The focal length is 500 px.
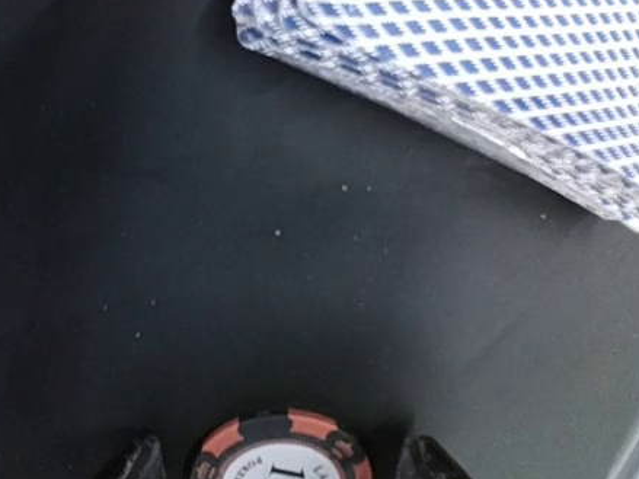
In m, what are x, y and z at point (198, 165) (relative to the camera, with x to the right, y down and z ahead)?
(-0.022, -0.013, 0.087)

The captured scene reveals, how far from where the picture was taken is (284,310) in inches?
3.68

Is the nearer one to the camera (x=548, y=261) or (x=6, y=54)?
(x=6, y=54)

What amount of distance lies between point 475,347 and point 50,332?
8.7 cm

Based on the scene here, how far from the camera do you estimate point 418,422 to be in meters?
0.101

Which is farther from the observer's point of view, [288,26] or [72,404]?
[72,404]

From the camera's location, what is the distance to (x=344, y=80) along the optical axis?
0.238 ft

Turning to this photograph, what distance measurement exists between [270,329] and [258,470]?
32mm

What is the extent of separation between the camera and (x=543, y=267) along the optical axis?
99 millimetres

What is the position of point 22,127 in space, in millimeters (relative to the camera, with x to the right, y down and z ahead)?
(-57, -21, 81)

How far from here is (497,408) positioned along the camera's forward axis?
104mm

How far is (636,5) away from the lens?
70 mm

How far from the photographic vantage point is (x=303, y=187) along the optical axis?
90 mm

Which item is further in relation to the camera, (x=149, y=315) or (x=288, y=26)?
(x=149, y=315)

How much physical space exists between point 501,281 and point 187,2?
0.083m

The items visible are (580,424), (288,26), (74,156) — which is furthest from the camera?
(580,424)

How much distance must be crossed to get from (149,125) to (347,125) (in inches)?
1.43

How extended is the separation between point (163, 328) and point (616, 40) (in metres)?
0.098

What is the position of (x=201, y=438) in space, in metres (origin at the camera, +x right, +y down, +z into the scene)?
(-0.024, 0.042, 0.096)

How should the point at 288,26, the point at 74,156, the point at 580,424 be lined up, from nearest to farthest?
1. the point at 288,26
2. the point at 74,156
3. the point at 580,424

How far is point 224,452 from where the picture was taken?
0.096 m

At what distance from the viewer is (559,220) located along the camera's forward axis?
3.86 inches
